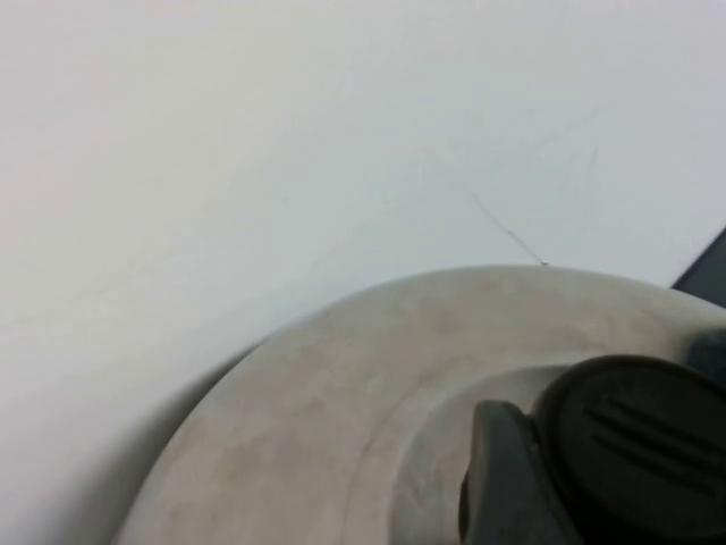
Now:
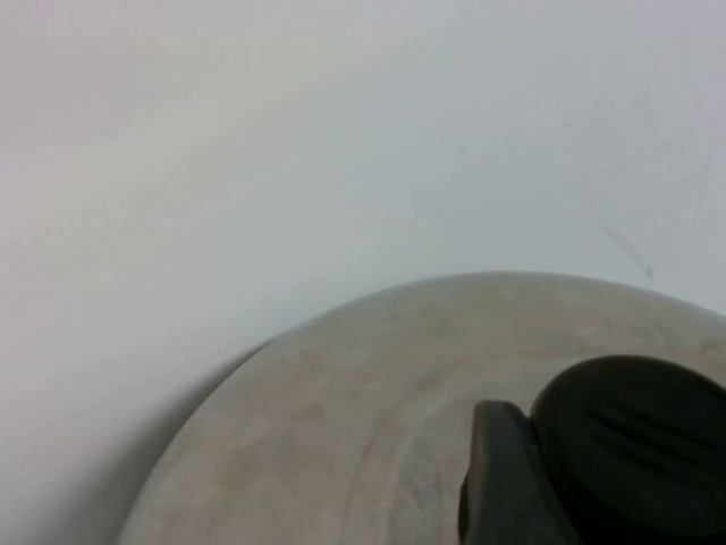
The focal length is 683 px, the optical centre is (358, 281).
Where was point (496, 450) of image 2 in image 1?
on the gripper
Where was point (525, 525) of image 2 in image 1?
on the gripper
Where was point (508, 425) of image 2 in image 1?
on the gripper
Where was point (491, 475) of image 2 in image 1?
on the gripper
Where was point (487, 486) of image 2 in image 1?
on the gripper
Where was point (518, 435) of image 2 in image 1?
on the gripper
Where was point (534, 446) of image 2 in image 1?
on the gripper
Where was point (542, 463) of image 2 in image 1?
on the gripper
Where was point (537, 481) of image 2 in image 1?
on the gripper
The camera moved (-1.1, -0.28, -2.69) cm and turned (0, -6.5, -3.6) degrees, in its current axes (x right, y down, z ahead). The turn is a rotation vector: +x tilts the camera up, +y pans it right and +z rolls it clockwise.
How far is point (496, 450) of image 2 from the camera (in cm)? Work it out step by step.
Match in image 1: it moves with the camera, so can't triangulate
Depth ~ 9.3 cm
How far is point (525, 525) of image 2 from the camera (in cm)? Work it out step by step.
Match in image 1: it moves with the camera, so can't triangulate
Depth ~ 7.6 cm
